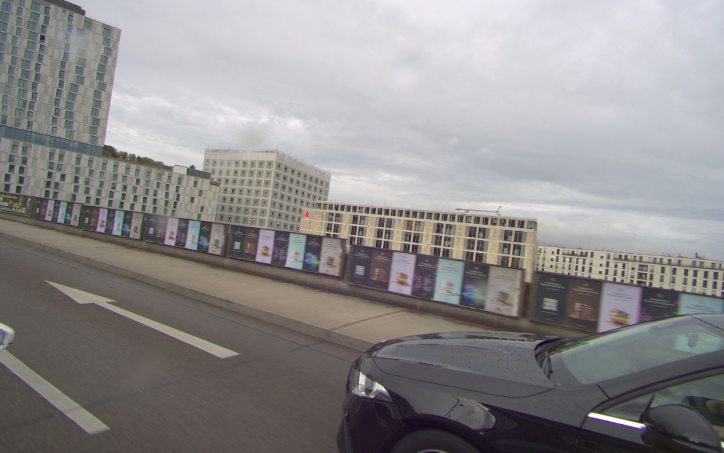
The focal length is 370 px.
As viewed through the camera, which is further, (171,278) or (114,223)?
(114,223)

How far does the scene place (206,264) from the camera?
35.9ft

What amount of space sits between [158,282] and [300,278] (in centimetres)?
314

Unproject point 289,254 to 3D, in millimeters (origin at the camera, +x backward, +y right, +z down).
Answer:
(-9545, -1914, 442)

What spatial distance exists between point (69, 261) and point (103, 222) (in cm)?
508

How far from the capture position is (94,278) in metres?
7.53

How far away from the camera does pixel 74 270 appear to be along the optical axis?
8.04 meters

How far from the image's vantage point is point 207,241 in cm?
1096

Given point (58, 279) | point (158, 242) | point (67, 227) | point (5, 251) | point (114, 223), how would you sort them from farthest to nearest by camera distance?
point (67, 227), point (114, 223), point (158, 242), point (5, 251), point (58, 279)

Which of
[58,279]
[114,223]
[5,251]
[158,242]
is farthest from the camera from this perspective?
[114,223]

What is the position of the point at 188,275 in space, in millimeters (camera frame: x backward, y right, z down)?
(-8628, -4053, 852)

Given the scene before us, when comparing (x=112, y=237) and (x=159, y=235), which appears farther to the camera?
(x=112, y=237)

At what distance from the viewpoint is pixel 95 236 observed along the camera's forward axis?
13840 millimetres

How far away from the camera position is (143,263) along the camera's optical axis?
9.44 m

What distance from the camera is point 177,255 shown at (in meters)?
11.6

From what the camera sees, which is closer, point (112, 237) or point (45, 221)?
point (112, 237)

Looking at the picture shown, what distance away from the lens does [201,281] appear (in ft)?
26.3

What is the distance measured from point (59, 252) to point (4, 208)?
1159 centimetres

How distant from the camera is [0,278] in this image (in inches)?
252

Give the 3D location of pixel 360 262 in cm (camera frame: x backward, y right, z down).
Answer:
(-856, -7, 57)

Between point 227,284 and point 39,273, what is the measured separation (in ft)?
11.3

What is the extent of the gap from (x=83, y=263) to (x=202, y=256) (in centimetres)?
288

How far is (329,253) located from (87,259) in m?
6.00
